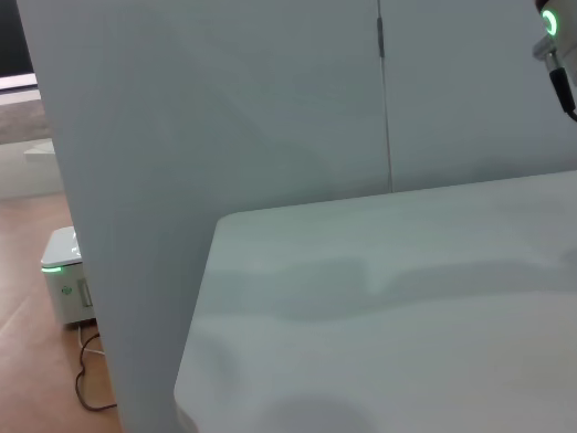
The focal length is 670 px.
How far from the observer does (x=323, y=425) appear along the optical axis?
40.0cm

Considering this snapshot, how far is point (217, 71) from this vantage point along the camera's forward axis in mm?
722

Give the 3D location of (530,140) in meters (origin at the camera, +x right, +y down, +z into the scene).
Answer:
(0.285, -0.090, 0.798)

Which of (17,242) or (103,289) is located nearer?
(103,289)

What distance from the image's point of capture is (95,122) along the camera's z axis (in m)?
0.729

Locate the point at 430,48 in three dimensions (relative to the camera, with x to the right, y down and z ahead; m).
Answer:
(0.157, -0.186, 0.740)

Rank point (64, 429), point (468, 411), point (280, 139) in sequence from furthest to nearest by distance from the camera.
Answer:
point (64, 429) > point (280, 139) > point (468, 411)

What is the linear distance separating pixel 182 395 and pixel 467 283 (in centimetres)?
25.4

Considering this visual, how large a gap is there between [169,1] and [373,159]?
0.284 m

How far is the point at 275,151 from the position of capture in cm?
76.0

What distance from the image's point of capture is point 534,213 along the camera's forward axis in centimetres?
68.6

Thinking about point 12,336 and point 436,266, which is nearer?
point 436,266

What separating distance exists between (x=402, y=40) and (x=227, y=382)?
448 mm

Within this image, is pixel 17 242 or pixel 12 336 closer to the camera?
pixel 12 336

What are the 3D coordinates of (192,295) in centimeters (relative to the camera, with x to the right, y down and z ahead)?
(-11.6, 9.6, 81.3)

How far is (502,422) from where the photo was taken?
15.42 inches

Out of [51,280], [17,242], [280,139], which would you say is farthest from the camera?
[17,242]

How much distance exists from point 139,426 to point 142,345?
11.6 cm

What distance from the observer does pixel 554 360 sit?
44.6cm

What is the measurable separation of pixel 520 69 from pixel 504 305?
356mm

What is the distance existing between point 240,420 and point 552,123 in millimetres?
563

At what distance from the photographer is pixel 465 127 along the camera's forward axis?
30.69 inches

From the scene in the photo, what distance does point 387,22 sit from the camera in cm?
72.4
